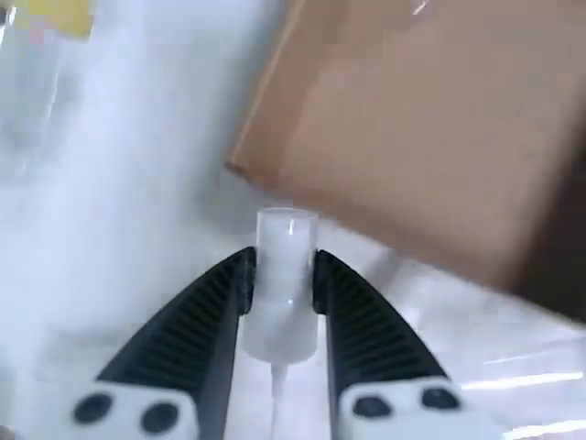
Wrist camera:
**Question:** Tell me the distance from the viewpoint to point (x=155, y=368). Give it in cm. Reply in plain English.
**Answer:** About 8.8 cm.

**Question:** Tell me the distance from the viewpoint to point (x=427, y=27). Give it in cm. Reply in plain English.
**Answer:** About 19.7 cm.

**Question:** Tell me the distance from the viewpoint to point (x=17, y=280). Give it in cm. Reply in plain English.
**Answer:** About 22.1 cm.

